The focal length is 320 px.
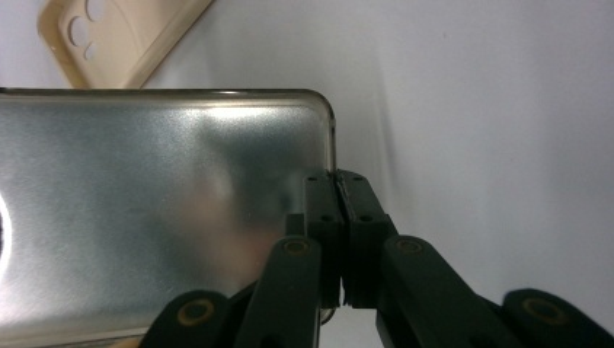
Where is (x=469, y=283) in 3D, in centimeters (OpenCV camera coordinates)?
(6.5, 4.4, 12.6)

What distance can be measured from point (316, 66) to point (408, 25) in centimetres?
4.1

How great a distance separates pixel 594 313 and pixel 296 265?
119 millimetres

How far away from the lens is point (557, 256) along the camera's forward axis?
0.374 feet

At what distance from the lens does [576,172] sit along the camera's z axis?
0.109m

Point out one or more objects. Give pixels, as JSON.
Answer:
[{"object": "clear case", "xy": [144, 211]}]

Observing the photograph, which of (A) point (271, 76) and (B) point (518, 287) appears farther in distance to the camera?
(A) point (271, 76)

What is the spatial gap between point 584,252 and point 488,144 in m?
0.049

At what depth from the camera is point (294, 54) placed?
0.145 meters

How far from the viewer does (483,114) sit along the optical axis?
118 millimetres

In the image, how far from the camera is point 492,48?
0.115 metres

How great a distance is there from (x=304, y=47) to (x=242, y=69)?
0.034 meters

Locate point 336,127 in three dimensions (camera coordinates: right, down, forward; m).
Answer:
(0.013, -0.021, 0.140)

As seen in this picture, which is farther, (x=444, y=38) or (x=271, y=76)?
(x=271, y=76)

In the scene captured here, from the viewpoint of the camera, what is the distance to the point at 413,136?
129 mm

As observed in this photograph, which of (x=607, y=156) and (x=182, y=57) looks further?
(x=182, y=57)

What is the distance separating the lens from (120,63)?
18.8 centimetres

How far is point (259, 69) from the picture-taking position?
0.153 m
